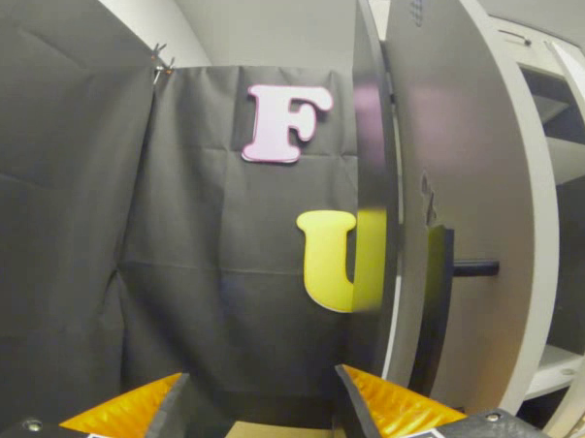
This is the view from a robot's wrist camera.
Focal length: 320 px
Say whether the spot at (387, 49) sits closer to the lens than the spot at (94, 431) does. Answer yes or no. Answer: No
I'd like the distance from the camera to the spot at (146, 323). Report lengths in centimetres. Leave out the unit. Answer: 77.1
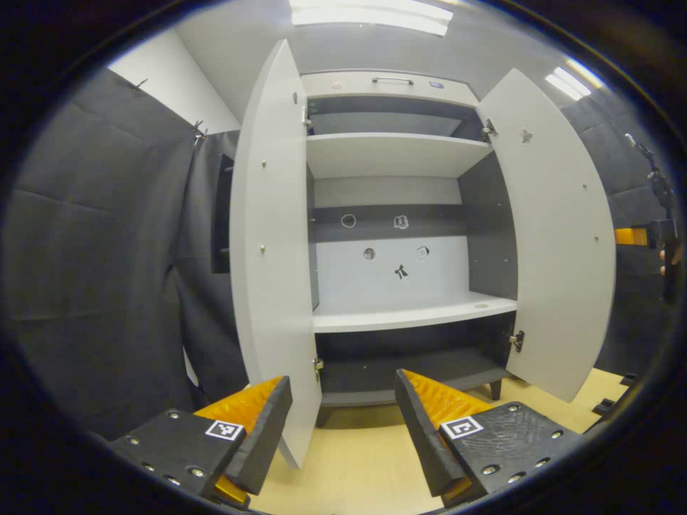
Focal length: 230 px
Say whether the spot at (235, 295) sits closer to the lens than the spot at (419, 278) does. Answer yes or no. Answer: Yes
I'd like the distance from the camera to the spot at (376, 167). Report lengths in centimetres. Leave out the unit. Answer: 65.2
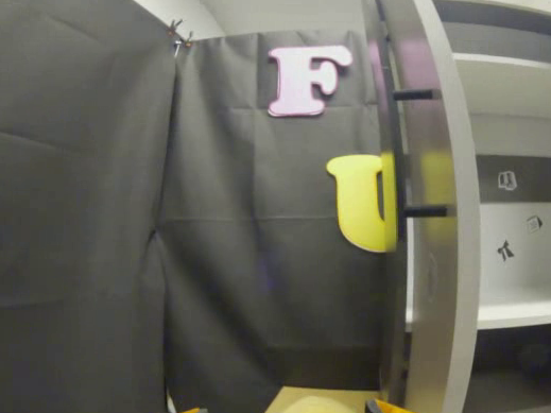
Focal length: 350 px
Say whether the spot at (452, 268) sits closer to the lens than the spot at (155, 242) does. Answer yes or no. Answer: Yes
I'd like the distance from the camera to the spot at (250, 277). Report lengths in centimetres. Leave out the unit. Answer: 95.0
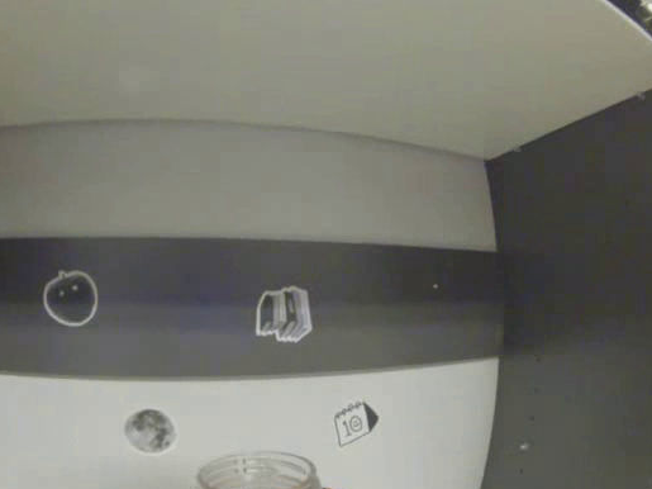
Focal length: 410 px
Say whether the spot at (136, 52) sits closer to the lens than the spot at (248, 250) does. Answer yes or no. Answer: Yes
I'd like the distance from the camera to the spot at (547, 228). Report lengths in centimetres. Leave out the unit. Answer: 36.5
